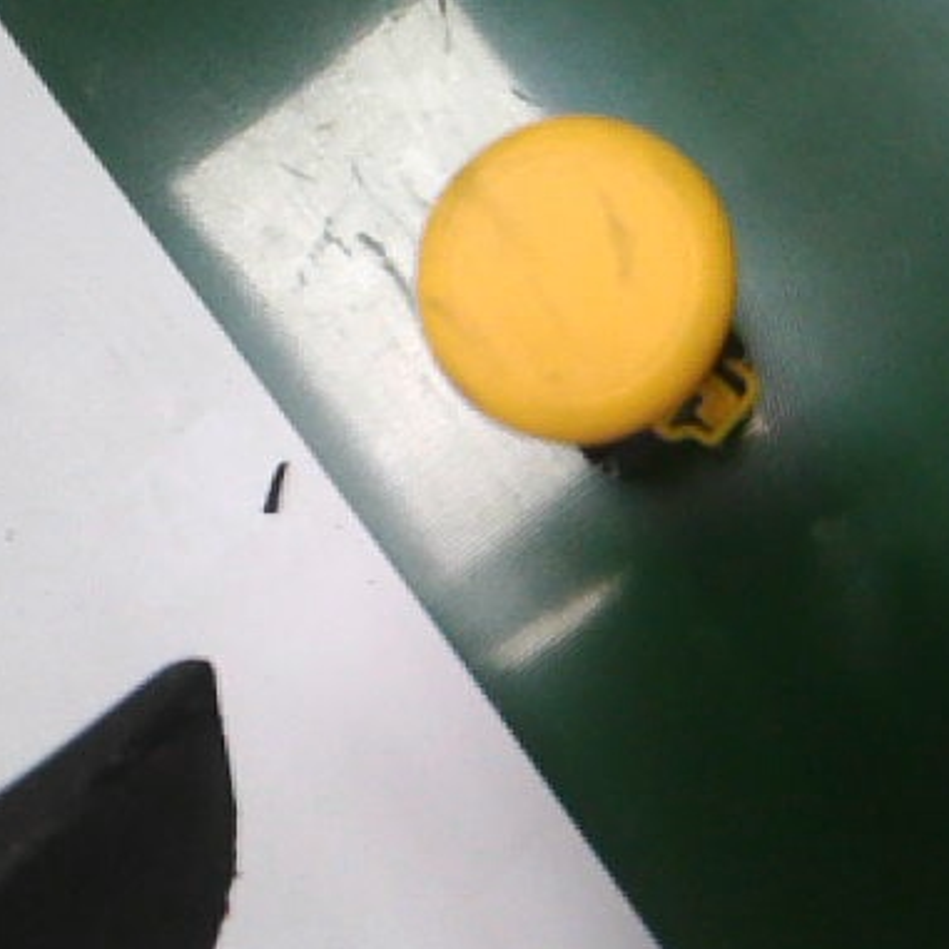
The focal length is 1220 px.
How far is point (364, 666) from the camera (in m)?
0.286
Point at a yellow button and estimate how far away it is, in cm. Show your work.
Position in the image: (576, 262)
Edges: (576, 118), (576, 442)
Span in pixels = 442 - 118 = 324 px
Real span ≈ 3.6 cm
Distance from the camera = focal length · real span / span in pixels = 1220 · 3.6 / 324 = 13.6 cm
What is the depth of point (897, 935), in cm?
20.3
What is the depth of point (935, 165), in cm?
21.5
